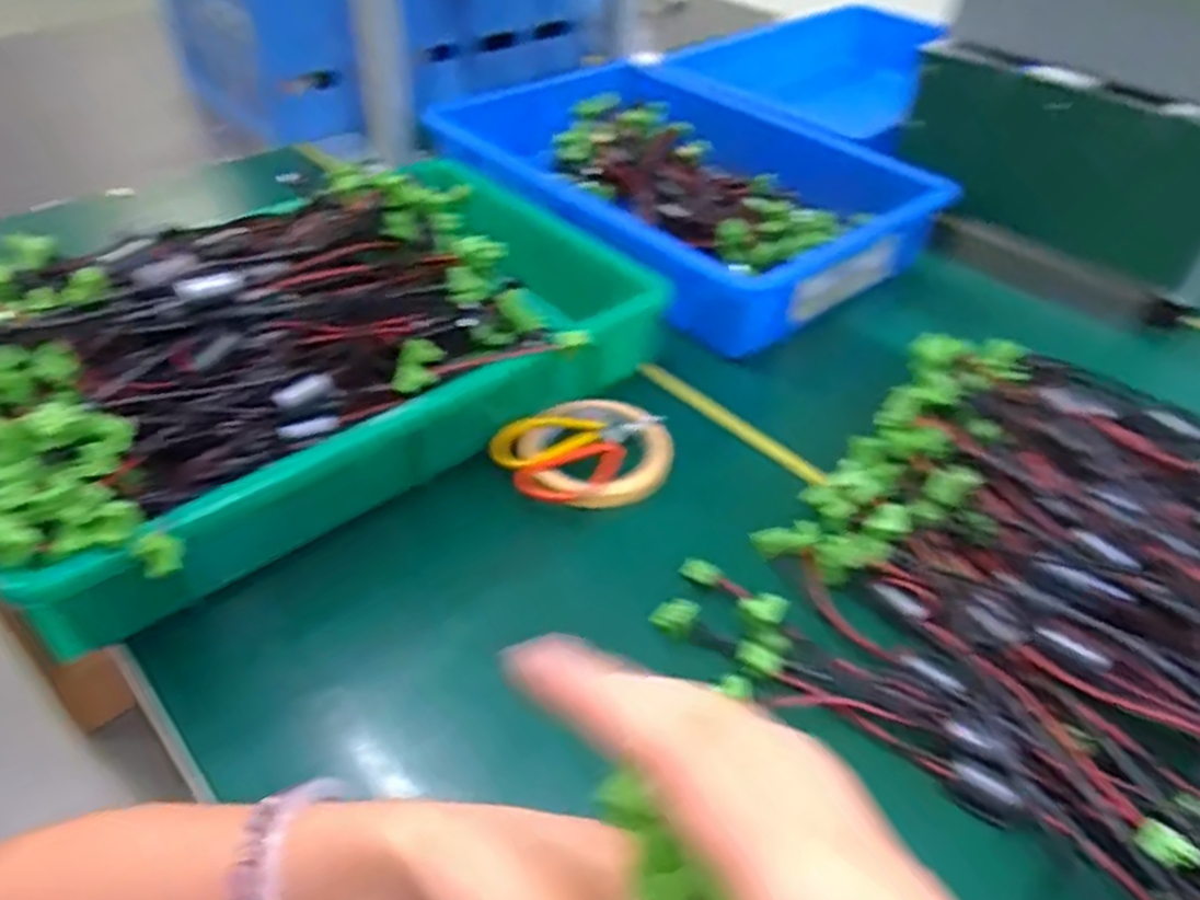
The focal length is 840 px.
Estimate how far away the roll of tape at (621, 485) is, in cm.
56.8
